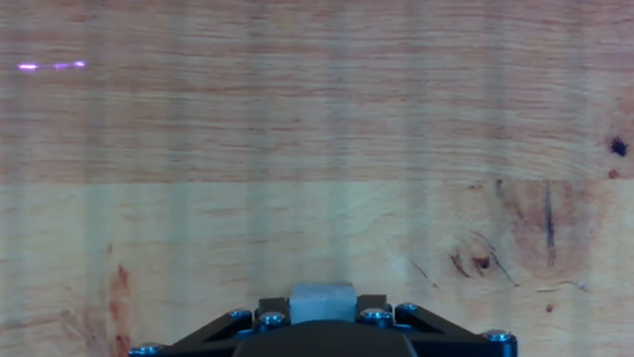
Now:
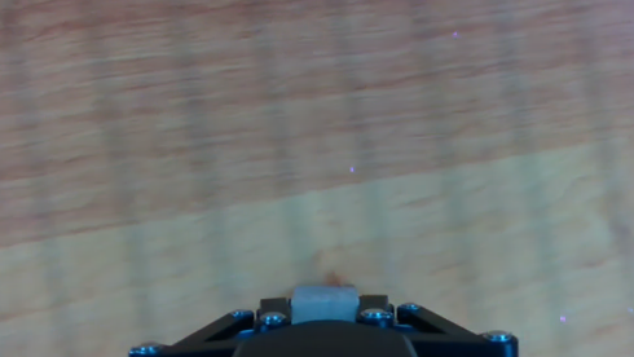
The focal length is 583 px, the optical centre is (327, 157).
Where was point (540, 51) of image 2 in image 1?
[370, 83]
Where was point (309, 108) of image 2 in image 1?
[132, 101]
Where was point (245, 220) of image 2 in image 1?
[48, 202]
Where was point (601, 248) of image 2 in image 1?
[397, 288]
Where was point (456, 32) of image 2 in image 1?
[290, 51]
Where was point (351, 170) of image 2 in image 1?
[163, 169]
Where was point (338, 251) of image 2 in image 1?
[136, 247]
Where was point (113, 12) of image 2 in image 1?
out of view
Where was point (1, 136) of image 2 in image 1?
out of view
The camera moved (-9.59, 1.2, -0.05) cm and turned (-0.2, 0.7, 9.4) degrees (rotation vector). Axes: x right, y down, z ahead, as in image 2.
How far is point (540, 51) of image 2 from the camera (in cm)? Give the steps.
Same point in image 1: (370, 83)
Lens distortion: small
Corrected for the turn = (370, 83) rotated by (0.2, -0.7, -9.4) degrees = (350, 76)
Parallax in x = 350 - 540 = -190 px
Pixels from centre = 350 - 327 = 23 px
Depth = (focal length * move right - pixels from centre * move ahead) / parallax = (583 * (-9.59) - 23 * (-0.05)) / (-190) = (-5590.97 - (-1.15)) / (-190) = -5589.82 / (-190) = 29.4 cm
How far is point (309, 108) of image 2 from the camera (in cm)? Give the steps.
Same point in image 1: (132, 101)
Lens distortion: small
Corrected for the turn = (132, 101) rotated by (0.2, -0.7, -9.4) degrees = (117, 132)
Parallax in x = 117 - 309 = -192 px
Pixels from centre = 117 - 327 = -210 px
Depth = (focal length * move right - pixels from centre * move ahead) / parallax = (583 * (-9.59) - (-210) * (-0.05)) / (-192) = (-5590.97 - 10.5) / (-192) = -5601.47 / (-192) = 29.2 cm
